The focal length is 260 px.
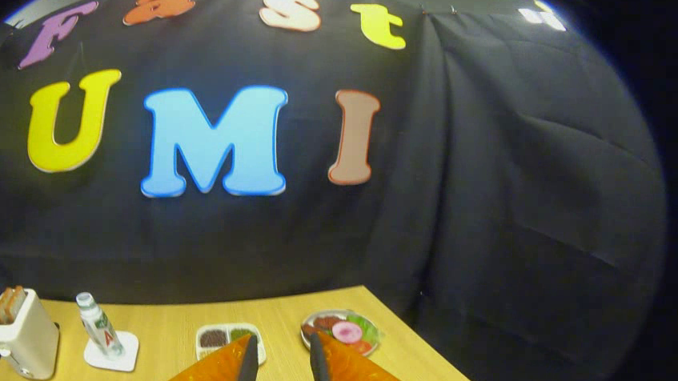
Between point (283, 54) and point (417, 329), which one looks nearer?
point (283, 54)

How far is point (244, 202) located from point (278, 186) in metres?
0.09

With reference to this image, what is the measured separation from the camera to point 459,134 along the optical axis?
2.360 feet

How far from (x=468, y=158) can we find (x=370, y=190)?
33.3 cm

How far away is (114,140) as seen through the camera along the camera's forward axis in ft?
1.23

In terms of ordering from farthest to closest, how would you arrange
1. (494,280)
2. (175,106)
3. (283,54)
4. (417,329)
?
(417,329)
(494,280)
(283,54)
(175,106)

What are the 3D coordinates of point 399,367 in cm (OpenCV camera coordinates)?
(17.3, 46.0, 45.7)

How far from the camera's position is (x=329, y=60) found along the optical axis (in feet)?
1.81

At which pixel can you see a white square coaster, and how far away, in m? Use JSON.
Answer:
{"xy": [129, 355], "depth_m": 0.280}

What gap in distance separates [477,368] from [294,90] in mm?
1025

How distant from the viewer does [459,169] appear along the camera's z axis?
0.73 metres

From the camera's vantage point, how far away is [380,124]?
67.3cm

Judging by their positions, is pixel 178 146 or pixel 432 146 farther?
pixel 432 146

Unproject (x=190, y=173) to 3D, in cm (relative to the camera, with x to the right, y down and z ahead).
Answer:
(-30.1, -5.1, 47.2)

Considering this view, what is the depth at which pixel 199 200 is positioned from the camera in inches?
19.42

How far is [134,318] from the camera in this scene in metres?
0.41

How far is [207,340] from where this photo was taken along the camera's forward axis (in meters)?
0.42

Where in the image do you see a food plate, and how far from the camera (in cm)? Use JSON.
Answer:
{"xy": [342, 330], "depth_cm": 55.4}

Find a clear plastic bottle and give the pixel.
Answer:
[99,325]

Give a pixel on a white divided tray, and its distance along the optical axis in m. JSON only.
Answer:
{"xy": [217, 335], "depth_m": 0.449}

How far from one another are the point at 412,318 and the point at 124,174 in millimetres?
1037

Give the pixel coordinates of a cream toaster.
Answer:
(22,334)
